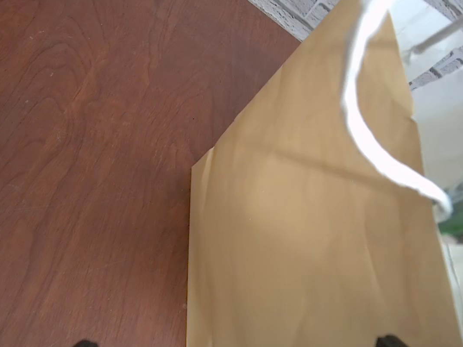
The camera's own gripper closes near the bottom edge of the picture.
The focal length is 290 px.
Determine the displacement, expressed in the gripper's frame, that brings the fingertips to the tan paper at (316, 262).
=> right 4.3 cm / down 2.6 cm / forward 6.5 cm
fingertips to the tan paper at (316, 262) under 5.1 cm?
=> no
